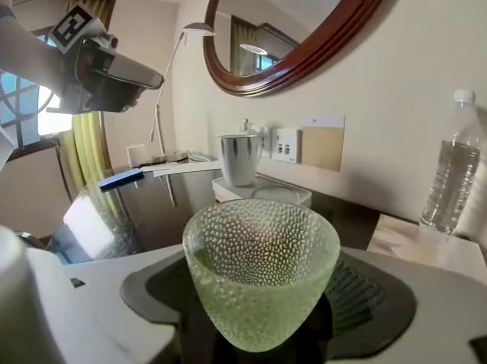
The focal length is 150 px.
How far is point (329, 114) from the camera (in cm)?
29.6
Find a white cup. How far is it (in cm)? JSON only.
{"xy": [239, 151], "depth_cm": 25.3}
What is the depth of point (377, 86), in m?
0.21
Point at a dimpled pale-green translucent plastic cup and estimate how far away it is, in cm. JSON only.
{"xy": [263, 258], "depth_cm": 9.8}
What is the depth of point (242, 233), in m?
0.10
